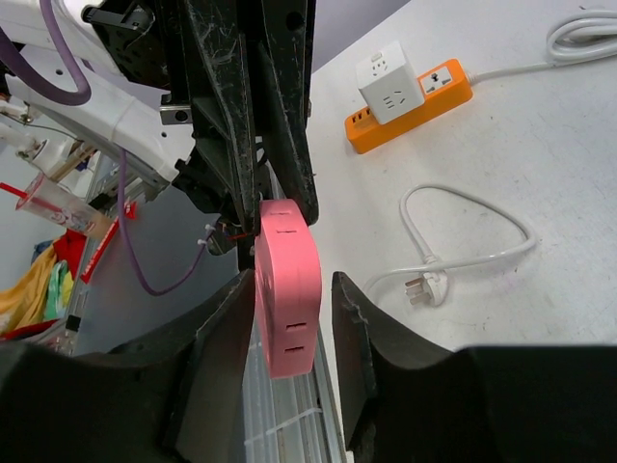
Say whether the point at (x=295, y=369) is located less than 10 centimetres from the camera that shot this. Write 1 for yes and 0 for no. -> 0
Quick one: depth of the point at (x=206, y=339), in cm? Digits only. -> 8.2
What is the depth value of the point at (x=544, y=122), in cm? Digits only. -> 38.1
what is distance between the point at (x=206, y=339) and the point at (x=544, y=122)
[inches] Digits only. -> 16.6
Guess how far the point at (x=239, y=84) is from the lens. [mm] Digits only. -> 144
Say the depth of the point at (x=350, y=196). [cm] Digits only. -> 49.1
